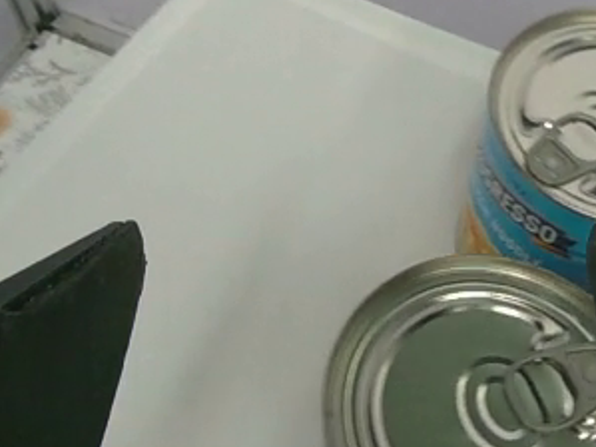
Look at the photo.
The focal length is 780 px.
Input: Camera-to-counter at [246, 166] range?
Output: Around 362mm.
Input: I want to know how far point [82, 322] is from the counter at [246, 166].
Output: Around 242mm.
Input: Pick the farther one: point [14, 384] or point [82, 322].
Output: Point [82, 322].
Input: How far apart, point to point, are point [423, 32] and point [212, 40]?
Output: Around 108mm.
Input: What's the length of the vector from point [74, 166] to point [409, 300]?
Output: Around 202mm.
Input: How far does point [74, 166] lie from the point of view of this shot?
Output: Around 361mm.
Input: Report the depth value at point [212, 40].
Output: Around 396mm.
